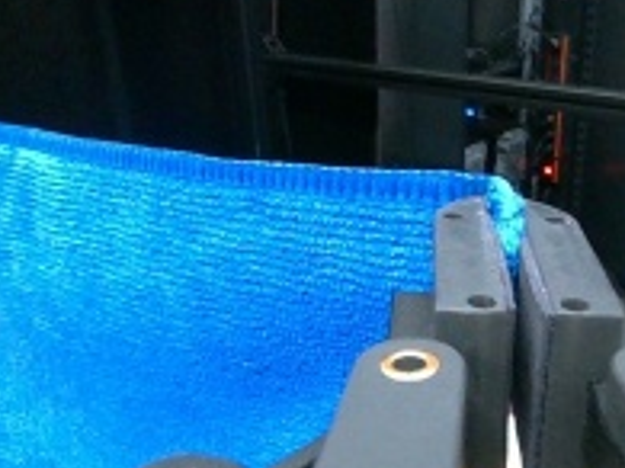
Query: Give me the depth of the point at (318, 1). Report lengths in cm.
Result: About 174.5 centimetres from the camera.
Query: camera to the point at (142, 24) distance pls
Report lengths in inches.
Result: Depth: 60.3 inches.
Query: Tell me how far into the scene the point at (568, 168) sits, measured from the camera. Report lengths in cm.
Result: Roughly 196.2 centimetres from the viewpoint.
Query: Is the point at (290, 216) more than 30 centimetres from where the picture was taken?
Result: nope
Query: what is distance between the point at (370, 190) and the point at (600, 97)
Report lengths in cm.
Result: Somewhere around 95.3 centimetres.
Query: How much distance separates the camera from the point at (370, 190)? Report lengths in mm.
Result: The point at (370, 190) sits about 142 millimetres away.
